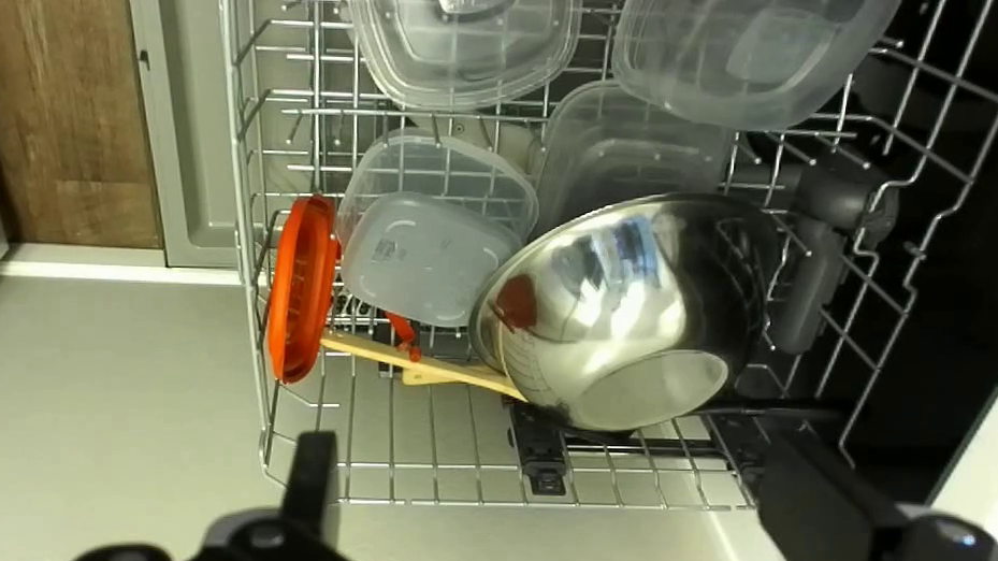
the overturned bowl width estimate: 258 millimetres
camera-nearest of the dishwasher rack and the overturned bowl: The dishwasher rack
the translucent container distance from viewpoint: 675 millimetres
